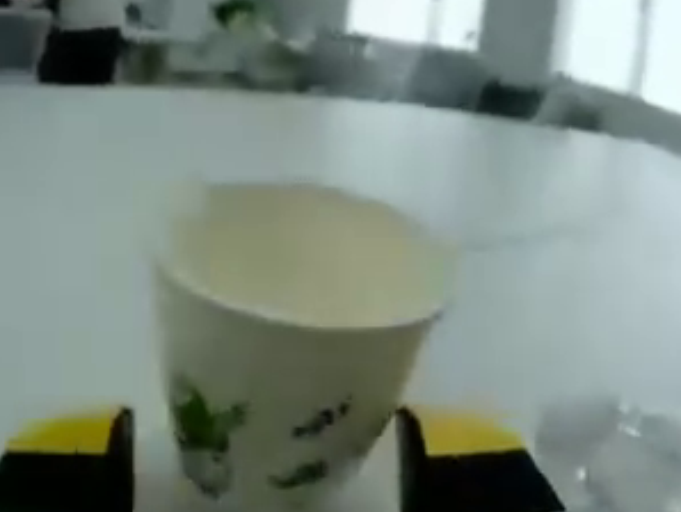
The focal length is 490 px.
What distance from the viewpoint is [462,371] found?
0.203 meters

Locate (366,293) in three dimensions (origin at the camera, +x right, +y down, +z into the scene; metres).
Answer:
(0.006, 0.008, 0.106)

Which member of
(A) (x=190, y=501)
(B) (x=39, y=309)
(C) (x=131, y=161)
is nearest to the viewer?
(A) (x=190, y=501)

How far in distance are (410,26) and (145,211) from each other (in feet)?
12.493

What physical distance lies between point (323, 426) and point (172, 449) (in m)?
0.071

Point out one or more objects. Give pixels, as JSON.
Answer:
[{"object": "crumpled clear plastic wrapper", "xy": [654, 481]}]

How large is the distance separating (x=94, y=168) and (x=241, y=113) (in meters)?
0.319

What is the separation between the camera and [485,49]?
2.964 meters

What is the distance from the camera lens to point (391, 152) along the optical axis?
0.564 metres

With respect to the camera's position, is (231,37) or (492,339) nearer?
(492,339)

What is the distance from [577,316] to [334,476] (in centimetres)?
21.3

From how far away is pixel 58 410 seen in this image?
13.4cm

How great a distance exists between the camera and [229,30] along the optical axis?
2911 mm

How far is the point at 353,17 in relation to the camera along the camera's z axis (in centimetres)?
417.5

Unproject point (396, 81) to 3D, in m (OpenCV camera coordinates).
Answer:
(0.314, -0.907, 2.431)

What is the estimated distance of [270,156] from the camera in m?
0.453

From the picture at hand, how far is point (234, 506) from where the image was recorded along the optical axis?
0.103 metres

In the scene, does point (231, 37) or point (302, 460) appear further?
point (231, 37)
